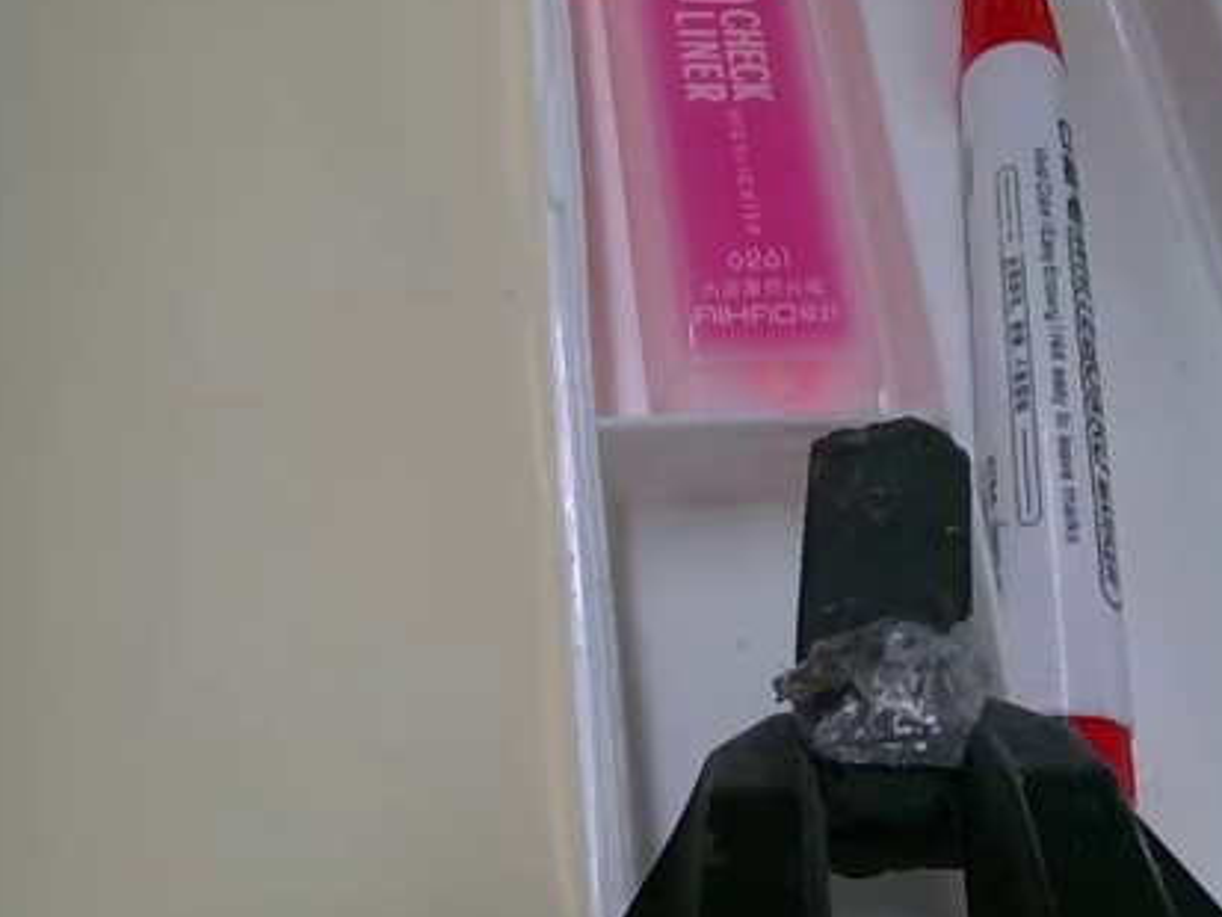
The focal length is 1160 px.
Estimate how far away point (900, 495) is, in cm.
10.8
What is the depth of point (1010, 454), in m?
0.127
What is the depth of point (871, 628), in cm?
9.9
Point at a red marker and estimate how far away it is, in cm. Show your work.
Location: (1042, 465)
Endpoints: (975, 362), (1096, 350)
Size in pixels = √((1096 - 975)² + (362 - 350)²) = 122 px
Actual size ≈ 1.4 cm
Distance = focal length · actual size / size in pixels = 1160 · 1.4 / 122 = 13.3 cm
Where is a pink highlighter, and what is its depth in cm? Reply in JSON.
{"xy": [755, 149], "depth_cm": 13.2}
